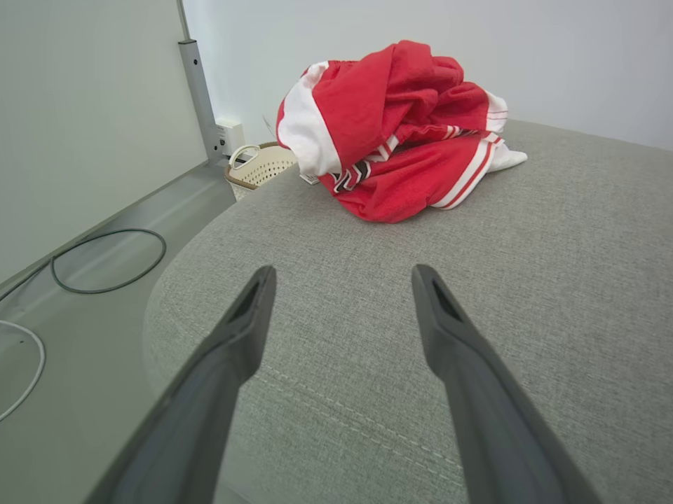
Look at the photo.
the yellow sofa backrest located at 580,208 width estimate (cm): Not in frame.
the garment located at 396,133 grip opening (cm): 12
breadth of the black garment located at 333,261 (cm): Black garment not found.
